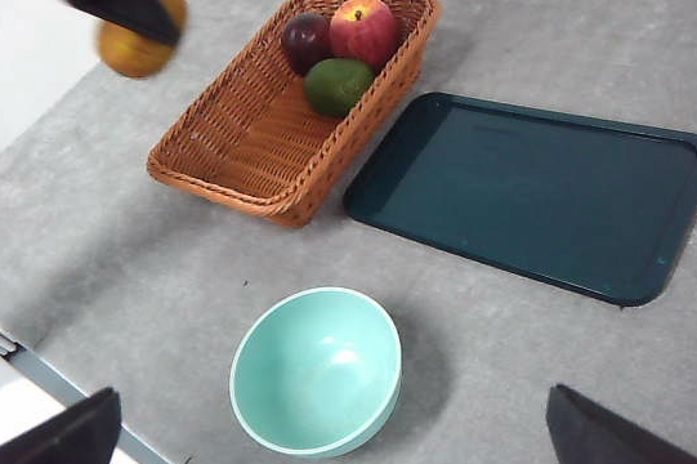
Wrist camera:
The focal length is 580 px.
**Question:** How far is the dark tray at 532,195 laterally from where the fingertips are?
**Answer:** Relative to the jaws, the side-to-side position of the dark tray at 532,195 is 16.1 cm to the right.

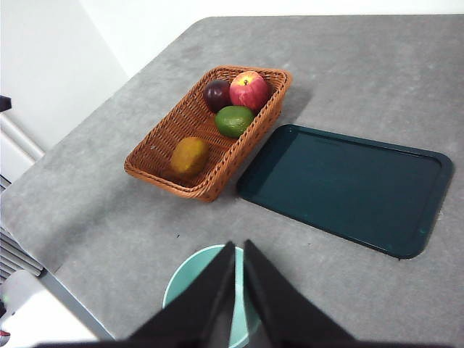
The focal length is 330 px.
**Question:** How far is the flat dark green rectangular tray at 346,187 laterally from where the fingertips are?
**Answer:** Relative to the jaws, the side-to-side position of the flat dark green rectangular tray is 15.0 cm to the right.

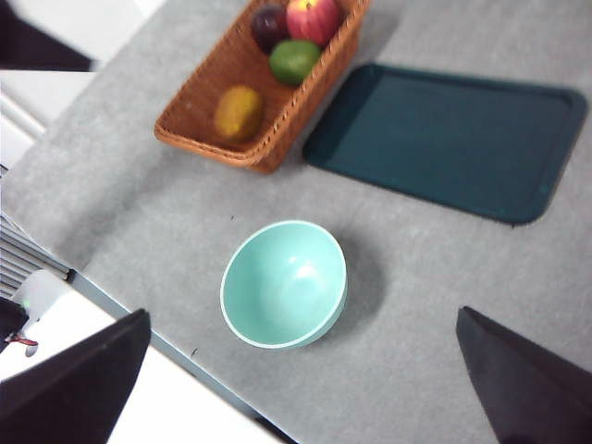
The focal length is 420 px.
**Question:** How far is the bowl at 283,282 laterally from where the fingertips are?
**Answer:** Relative to the jaws, the side-to-side position of the bowl is 2.1 cm to the left.

